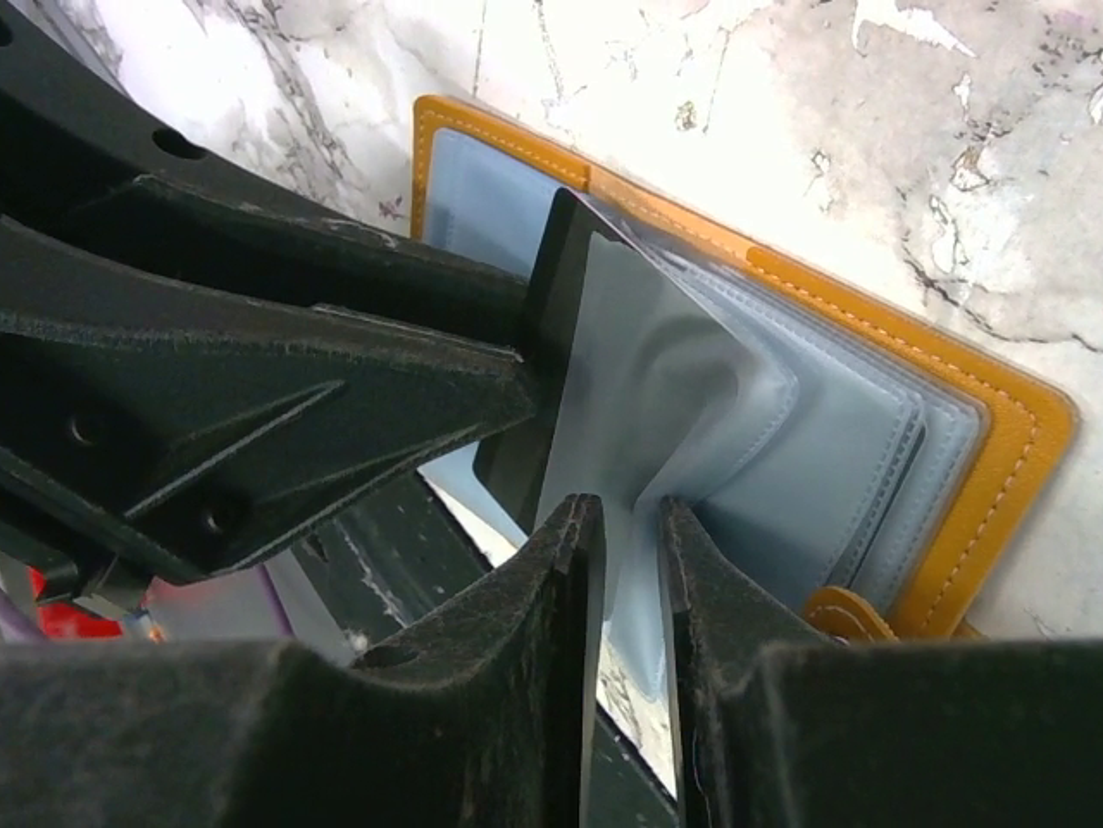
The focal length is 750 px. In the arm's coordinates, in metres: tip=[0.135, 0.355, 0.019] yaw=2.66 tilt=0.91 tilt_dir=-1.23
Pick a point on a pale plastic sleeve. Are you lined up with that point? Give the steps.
Pale plastic sleeve: pixel (664, 380)
Going straight down, the gripper lands at: (678, 492)
Error right in the picture ≈ 0.001 m
Error up in the picture ≈ 0.026 m
Picture right, in the arm's axes = (cos(yaw), sin(yaw)) = (cos(2.66), sin(2.66)) = (-0.886, 0.463)
Picture up, in the arm's axes = (-sin(yaw), cos(yaw)) = (-0.463, -0.886)
Move = error right × picture right + error up × picture up = 0.001 × (-0.886, 0.463) + 0.026 × (-0.463, -0.886) = (-0.013, -0.023) m
Target = tip + move = (0.135, 0.355) + (-0.013, -0.023) = (0.122, 0.332) m
Distance to move = √((-0.013)² + (-0.023)²) = 0.026 m
Lined up (within 0.02 m)? 0.026 ≥ 0.02, so no
